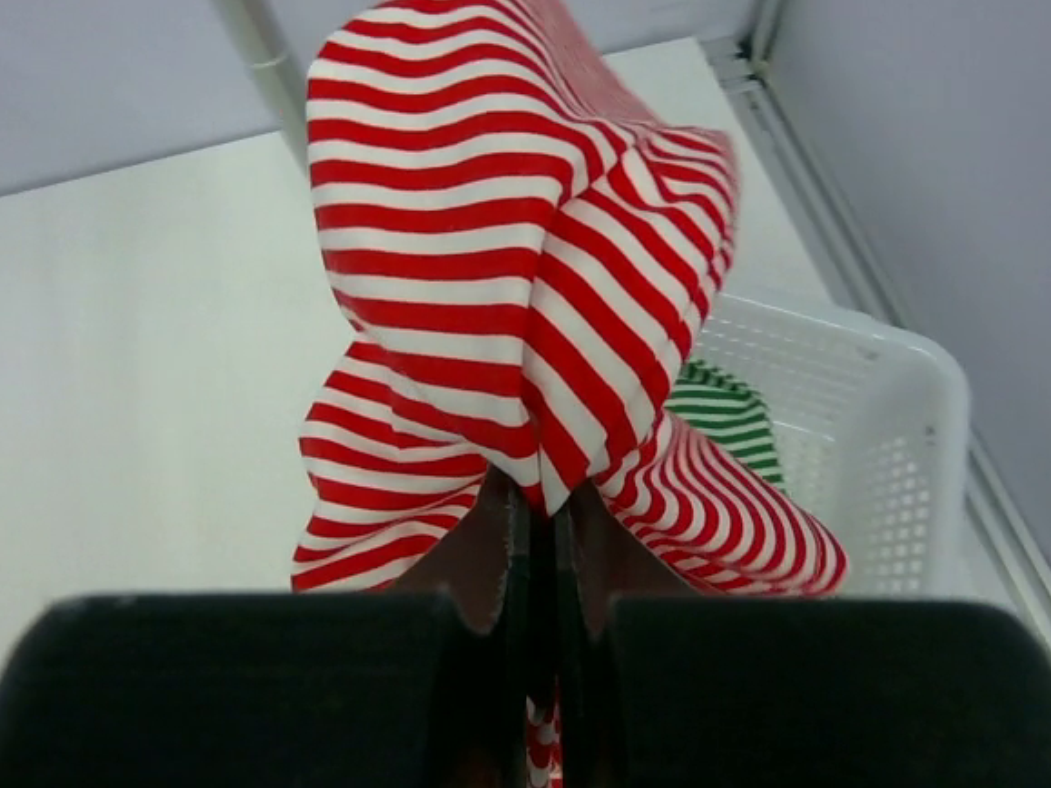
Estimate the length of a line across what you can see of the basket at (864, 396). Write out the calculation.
True size ≈ 18.2 cm
Edges: (786, 296), (956, 569)
Apparent size = sqrt((956 - 786)^2 + (569 - 296)^2) = 322 px
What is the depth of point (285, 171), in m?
0.62
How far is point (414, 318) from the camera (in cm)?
11.2
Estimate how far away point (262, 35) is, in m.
0.31
